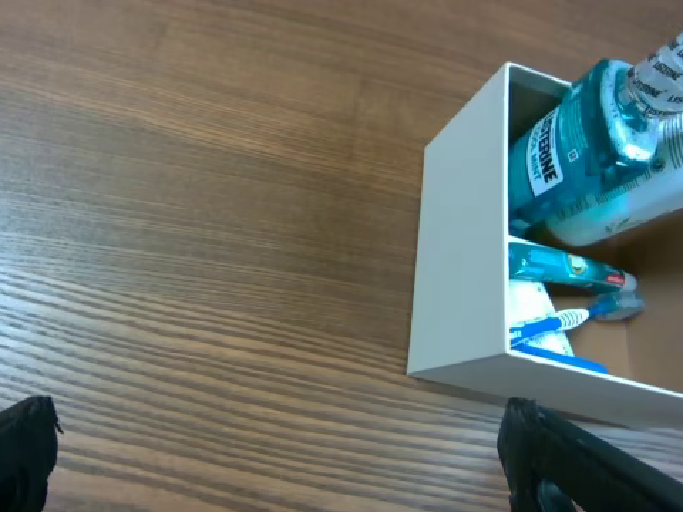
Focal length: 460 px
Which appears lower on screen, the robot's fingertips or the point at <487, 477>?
The point at <487, 477> is lower in the frame.

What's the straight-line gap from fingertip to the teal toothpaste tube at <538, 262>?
Distance is 28.5cm.

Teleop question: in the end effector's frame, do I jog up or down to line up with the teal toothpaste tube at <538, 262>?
It's down in the gripper's frame.

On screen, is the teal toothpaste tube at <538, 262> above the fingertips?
Yes.

